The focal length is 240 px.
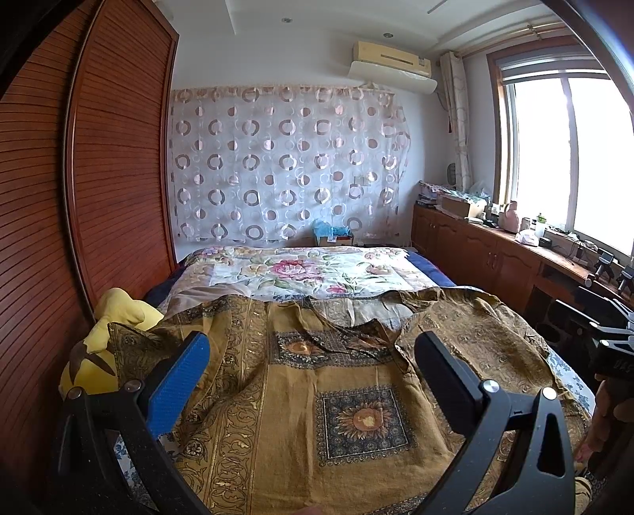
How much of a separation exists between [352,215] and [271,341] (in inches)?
77.69

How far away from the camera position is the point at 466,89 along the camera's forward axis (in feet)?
4.825

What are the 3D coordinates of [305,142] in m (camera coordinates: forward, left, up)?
(1.903, 0.044, 1.057)

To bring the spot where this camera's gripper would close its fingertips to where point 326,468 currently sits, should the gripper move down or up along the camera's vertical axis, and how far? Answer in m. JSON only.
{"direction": "down", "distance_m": 0.152}

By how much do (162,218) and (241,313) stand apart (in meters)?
1.027

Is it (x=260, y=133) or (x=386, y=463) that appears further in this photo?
(x=260, y=133)

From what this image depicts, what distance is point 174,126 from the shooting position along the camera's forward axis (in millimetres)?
1665

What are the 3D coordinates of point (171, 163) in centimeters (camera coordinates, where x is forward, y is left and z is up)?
(178.6, 124.1, 91.3)

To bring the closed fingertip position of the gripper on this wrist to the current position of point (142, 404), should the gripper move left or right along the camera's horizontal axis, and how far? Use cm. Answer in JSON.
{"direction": "left", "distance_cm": 5.3}

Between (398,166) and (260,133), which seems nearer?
(260,133)

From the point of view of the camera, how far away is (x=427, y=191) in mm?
2066

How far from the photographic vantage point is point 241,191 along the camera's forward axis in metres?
1.984

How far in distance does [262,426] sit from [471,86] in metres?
2.684

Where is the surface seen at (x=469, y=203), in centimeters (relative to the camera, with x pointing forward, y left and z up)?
(151.2, -118.7, 47.4)

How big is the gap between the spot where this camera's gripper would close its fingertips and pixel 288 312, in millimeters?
299

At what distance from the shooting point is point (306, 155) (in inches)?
76.77

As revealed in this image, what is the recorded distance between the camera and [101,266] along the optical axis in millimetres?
600

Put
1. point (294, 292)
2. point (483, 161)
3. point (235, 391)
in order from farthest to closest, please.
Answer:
point (483, 161)
point (294, 292)
point (235, 391)

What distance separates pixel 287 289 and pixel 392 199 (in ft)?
5.224

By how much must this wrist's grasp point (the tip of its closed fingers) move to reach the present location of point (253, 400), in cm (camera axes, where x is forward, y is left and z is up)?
(9.8, 6.2, -10.9)

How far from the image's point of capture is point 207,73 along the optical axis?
1528 millimetres

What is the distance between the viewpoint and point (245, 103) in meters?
1.696

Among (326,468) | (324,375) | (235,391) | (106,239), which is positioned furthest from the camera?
(106,239)

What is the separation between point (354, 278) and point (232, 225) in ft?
4.414

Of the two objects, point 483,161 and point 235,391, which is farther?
point 483,161

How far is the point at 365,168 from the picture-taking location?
2035mm

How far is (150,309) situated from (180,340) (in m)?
0.375
